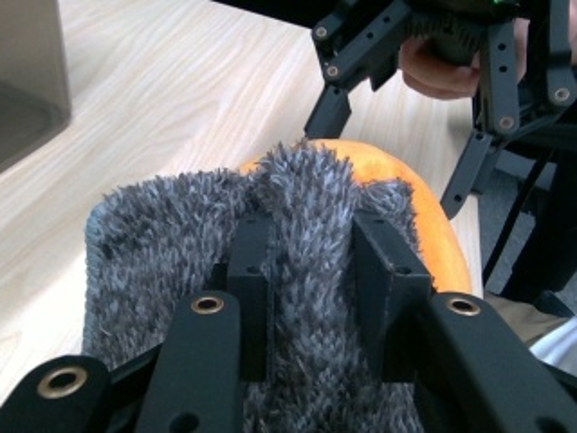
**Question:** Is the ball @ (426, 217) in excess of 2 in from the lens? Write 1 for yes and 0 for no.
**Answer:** 1

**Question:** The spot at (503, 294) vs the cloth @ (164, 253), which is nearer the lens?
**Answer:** the cloth @ (164, 253)

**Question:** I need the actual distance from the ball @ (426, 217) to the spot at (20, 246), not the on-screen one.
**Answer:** 22.0 cm

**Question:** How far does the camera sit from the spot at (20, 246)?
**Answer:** 22.0 cm

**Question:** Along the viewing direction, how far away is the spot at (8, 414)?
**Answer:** 5.0 cm

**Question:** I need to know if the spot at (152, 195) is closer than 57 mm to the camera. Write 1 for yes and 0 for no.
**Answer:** 0

